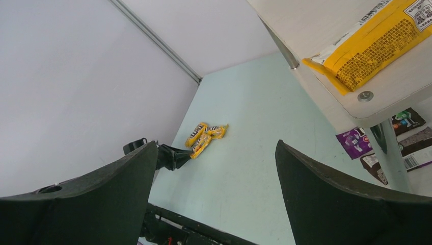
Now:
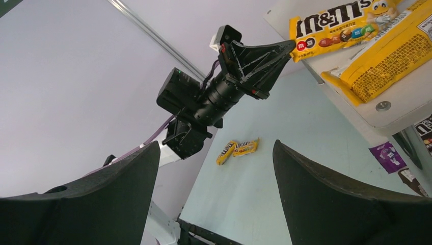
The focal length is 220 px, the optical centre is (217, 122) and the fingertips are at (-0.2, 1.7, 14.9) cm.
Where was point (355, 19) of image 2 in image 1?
out of view
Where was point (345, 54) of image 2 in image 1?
[327, 39]
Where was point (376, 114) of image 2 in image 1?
[358, 104]
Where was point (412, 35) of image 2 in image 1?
[399, 21]
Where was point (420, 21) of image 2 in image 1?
[407, 5]
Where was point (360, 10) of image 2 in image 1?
out of view
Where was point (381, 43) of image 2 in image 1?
[367, 28]
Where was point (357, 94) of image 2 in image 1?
[344, 82]
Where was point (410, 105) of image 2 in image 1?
[394, 96]
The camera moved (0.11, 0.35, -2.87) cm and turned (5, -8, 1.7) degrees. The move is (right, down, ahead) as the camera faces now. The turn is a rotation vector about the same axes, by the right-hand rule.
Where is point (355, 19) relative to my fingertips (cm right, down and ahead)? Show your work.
Match in image 1: out of view, so can't triangulate
Depth by eye ≈ 24.1 cm
Right of the camera ≈ 15.3 cm
Down from the camera ≈ -11.5 cm
From the fingertips = (right, down, depth) - fingertips = (15.3, -11.5, 24.1) - (-0.2, 1.7, 14.9) = (15.5, -13.2, 9.2) cm
Would the fingertips close on that exact spot? no
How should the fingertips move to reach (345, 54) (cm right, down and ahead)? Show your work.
Match in image 1: (327, 39)
Lens distortion: small
Without the rotation = (327, 39) rotated by (-5, 8, -1.7) degrees = (362, 51)
Parallax in x = 362 - 345 = 17 px
Pixels from centre = 362 - 217 = 145 px
Depth = (focal length * move right - pixels from centre * move ahead) / parallax = (220 * 0.11 - 145 * (-2.87)) / 17 = (24.2 - (-416.15)) / 17 = 440.35 / 17 = 25.9 cm
Right of the camera = (x - centre x) * depth / focal length = (345 - 217) * 25.9 / 220 = 15.1 cm
Down from the camera = (y - centre y) * depth / focal length = (54 - 122) * 25.9 / 220 = -8.0 cm
From the fingertips = (right, down, depth) - fingertips = (15.1, -8.0, 25.9) - (-0.2, 1.7, 14.9) = (15.3, -9.7, 11.0) cm
Would the fingertips close on that exact spot? no
